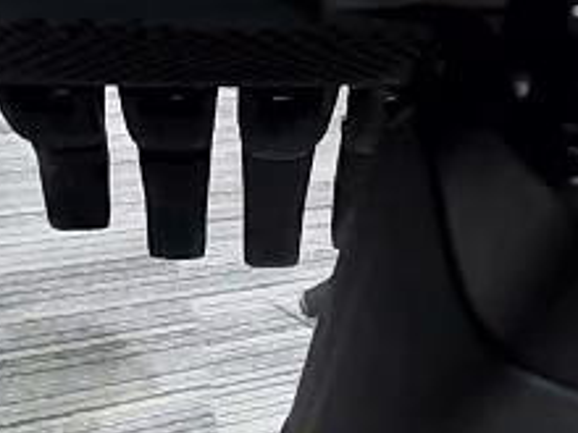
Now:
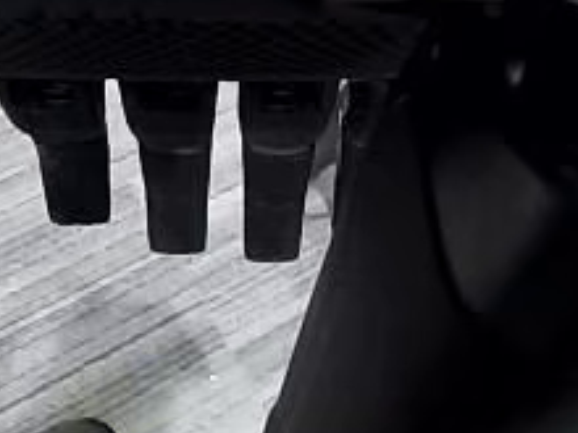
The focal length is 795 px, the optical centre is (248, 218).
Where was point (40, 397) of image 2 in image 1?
[18, 429]
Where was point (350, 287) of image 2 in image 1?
on the gripper
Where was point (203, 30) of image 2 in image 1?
on the gripper
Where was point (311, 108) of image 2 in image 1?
on the gripper
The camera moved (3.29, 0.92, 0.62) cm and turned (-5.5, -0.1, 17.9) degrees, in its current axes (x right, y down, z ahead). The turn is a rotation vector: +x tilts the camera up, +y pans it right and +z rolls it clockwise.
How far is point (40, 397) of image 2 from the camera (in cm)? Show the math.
Match in image 1: (18, 429)
Lens distortion: small
Corrected for the turn = (18, 429) rotated by (5.5, 0.1, -17.9) degrees = (87, 408)
Parallax in x = 87 - 40 = 47 px
Pixels from centre = 87 - 248 = -161 px
Depth = (focal length * move right - pixels from centre * move ahead) / parallax = (795 * 3.29 - (-161) * 0.62) / 47 = (2615.55 - (-99.82)) / 47 = 2715.37 / 47 = 57.8 cm
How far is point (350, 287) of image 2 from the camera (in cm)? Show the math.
Match in image 1: it moves with the camera, so can't triangulate
Estimated depth ≈ 6.7 cm
